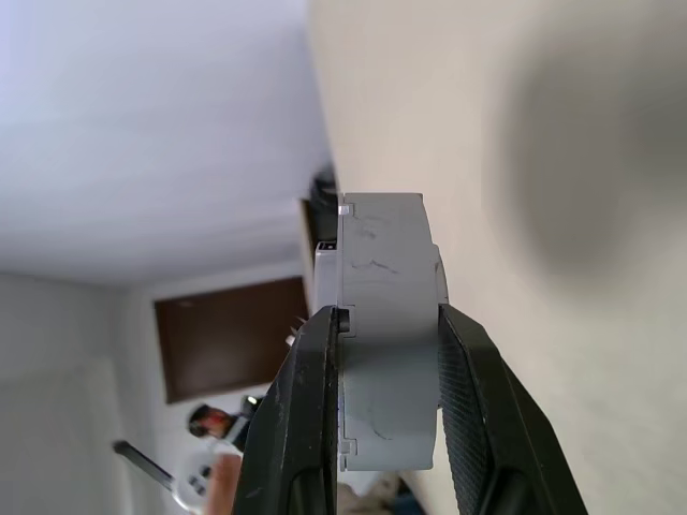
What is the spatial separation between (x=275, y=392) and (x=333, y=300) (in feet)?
0.136

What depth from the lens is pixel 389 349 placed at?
94 mm

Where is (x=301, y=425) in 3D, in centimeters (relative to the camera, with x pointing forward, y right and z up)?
(6.4, -0.6, -2.6)

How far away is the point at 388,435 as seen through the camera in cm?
10.2

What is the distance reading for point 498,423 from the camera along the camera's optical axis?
2.60 inches

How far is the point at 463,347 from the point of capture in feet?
0.259

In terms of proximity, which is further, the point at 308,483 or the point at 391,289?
the point at 391,289

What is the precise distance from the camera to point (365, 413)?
0.099 m

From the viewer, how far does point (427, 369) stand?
9.6 centimetres

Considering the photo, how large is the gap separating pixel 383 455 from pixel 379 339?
33mm

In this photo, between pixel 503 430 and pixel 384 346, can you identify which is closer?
pixel 503 430

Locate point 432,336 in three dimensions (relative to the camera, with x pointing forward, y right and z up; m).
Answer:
(0.094, 0.020, -0.019)

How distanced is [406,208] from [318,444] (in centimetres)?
7.1

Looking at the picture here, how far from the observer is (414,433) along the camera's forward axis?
0.332 feet

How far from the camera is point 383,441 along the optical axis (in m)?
0.102

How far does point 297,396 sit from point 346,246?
0.045m

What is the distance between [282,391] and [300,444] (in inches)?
0.44

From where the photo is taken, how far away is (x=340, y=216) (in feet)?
0.366

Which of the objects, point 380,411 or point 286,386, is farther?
point 380,411

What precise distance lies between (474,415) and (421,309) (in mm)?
30

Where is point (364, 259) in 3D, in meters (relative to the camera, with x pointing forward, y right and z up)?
(0.103, 0.006, -0.001)
